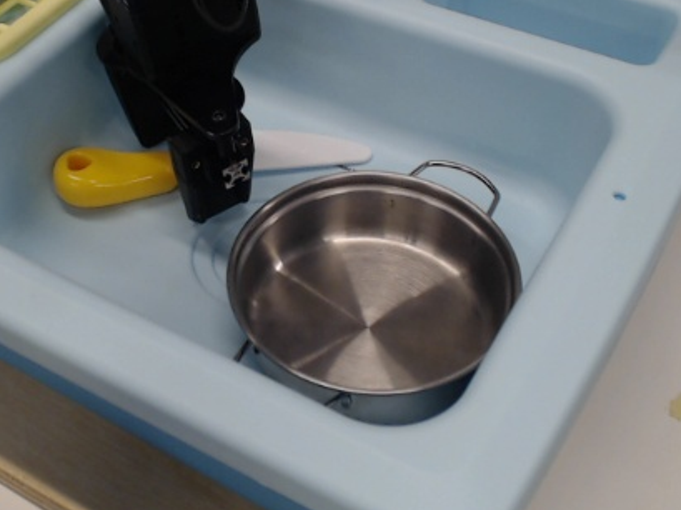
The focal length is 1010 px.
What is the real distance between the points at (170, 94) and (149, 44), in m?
0.019
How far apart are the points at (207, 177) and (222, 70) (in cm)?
3.9
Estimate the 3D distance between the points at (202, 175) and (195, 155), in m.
0.011
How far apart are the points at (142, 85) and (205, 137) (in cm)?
7.2
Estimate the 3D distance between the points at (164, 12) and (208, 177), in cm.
6.3
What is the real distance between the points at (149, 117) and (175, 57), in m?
0.074
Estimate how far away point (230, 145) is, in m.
0.353
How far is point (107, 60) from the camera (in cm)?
39.7
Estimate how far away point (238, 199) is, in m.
0.403
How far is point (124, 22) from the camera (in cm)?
35.1
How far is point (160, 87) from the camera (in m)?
0.358
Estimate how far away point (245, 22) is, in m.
0.365
